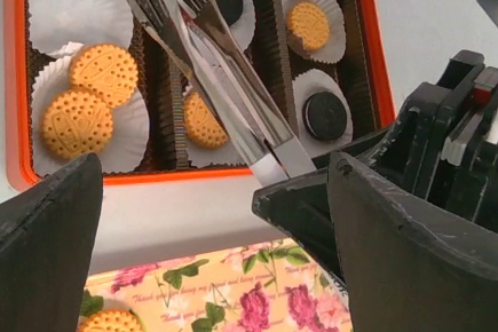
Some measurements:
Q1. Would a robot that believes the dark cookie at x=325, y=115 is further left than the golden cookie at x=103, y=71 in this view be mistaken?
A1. yes

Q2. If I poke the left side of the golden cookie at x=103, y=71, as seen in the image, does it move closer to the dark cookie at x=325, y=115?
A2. yes

